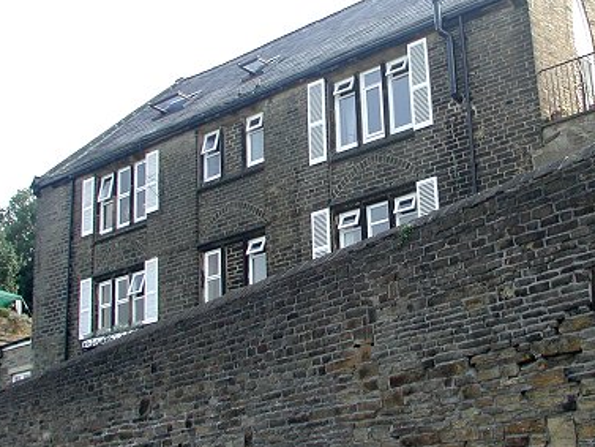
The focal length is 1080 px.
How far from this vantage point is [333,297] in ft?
46.2

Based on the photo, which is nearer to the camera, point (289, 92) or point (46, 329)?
point (289, 92)

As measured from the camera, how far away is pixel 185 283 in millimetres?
23534

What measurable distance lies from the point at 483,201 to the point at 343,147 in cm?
889

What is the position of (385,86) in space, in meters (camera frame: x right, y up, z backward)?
(1.69, 2.63, -20.57)

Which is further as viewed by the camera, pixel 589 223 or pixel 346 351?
pixel 346 351

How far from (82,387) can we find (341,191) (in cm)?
589

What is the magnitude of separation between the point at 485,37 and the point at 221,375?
775 centimetres

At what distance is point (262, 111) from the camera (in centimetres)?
2289

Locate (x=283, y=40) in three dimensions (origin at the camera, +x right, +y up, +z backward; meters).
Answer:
(-0.37, 4.78, -28.20)

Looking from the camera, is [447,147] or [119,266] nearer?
[447,147]

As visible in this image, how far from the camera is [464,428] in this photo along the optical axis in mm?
12003

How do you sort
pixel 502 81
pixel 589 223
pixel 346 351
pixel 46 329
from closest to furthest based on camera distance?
pixel 589 223, pixel 346 351, pixel 502 81, pixel 46 329

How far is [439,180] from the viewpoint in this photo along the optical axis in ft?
62.3

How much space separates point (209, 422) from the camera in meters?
15.9

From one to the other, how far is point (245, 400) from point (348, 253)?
2820 millimetres

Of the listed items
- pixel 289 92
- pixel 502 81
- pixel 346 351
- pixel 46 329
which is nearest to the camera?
pixel 346 351

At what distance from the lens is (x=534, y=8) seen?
62.0 feet

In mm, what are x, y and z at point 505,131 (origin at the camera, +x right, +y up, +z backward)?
(3558, 1561, -18280)

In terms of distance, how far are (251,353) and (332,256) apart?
208 centimetres

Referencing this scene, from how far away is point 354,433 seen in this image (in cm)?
1349

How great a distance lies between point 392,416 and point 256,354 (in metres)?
2.89

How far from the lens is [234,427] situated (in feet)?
50.6
